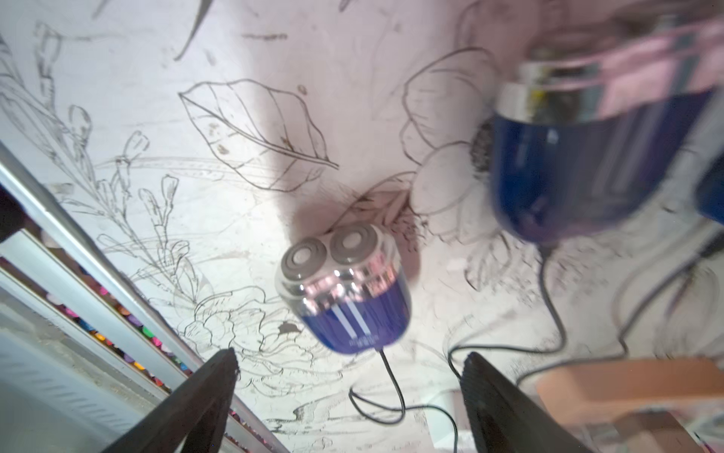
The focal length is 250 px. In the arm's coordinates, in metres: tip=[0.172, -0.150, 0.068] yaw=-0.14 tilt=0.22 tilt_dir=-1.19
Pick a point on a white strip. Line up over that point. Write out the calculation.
White strip: at (338, 312)
Going straight down, the gripper lands at: (345, 313)
Gap right in the image ≈ -0.003 m
Gap up in the image ≈ 0.002 m
Image right, in the arm's axes = (cos(yaw), sin(yaw)) = (cos(-0.14), sin(-0.14)) = (0.990, -0.140)
Image up, in the arm's axes = (-sin(yaw), cos(yaw)) = (0.140, 0.990)
Move = gap right × image right + gap up × image up = -0.003 × (0.990, -0.140) + 0.002 × (0.140, 0.990) = (-0.003, 0.002) m
Goal = tip + move = (0.172, -0.150) + (-0.003, 0.002) = (0.169, -0.148) m
Distance to move = √((-0.003)² + 0.002²) = 0.004 m
Lined up before the move (within 0.02 m)? 0.004 < 0.02, so yes
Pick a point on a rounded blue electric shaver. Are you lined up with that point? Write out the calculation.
Rounded blue electric shaver: at (599, 109)
Going straight down, the gripper lands at: (345, 313)
Gap right in the image ≈ 0.069 m
Gap up in the image ≈ 0.079 m
Image right, in the arm's axes = (cos(yaw), sin(yaw)) = (cos(-0.14), sin(-0.14)) = (0.990, -0.140)
Image up, in the arm's axes = (-sin(yaw), cos(yaw)) = (0.140, 0.990)
Move = gap right × image right + gap up × image up = 0.069 × (0.990, -0.140) + 0.079 × (0.140, 0.990) = (0.079, 0.069) m
Goal = tip + move = (0.172, -0.150) + (0.079, 0.069) = (0.251, -0.081) m
Distance to move = √(0.079² + 0.069²) = 0.105 m
Lined up (within 0.02 m)? 0.105 ≥ 0.02, so no
